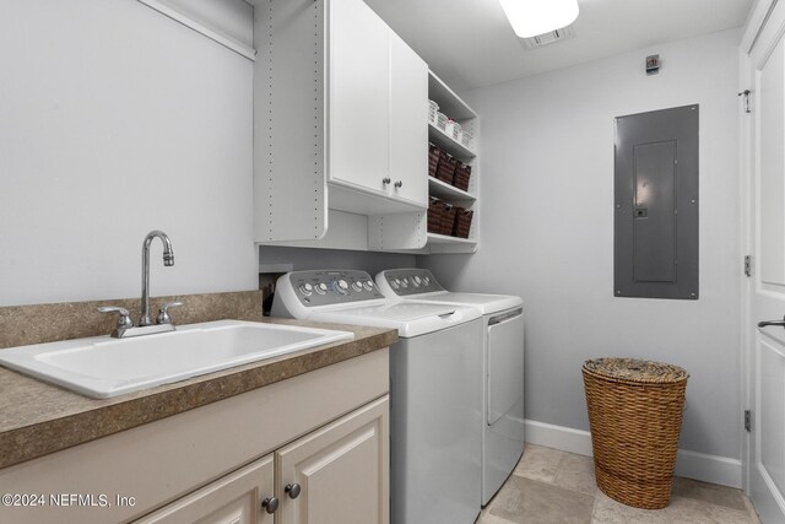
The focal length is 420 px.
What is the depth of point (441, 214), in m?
2.414
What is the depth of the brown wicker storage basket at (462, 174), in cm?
266.0
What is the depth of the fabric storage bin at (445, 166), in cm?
245.9
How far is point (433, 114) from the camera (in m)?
2.266
